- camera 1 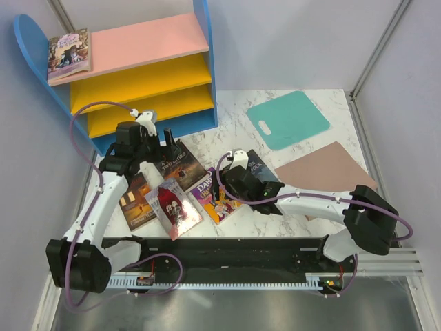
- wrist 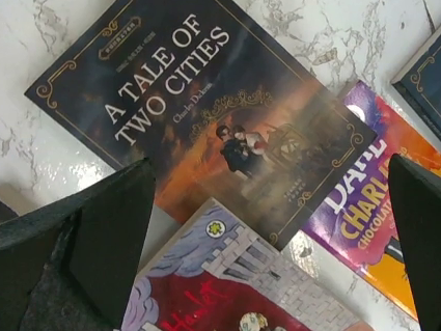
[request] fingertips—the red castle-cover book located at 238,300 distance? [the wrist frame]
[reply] 18.0 cm
